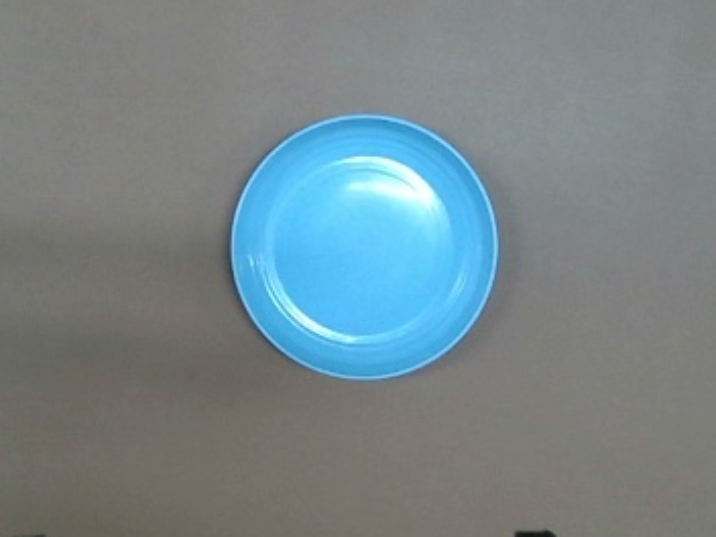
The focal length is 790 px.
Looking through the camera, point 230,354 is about 61.7 cm away.
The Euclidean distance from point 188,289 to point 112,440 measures 13.8 cm.
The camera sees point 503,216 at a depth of 60.4 cm.
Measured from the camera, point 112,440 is 62.5 cm away.
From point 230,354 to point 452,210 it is 20.5 cm.
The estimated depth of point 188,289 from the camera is 61.0 cm.
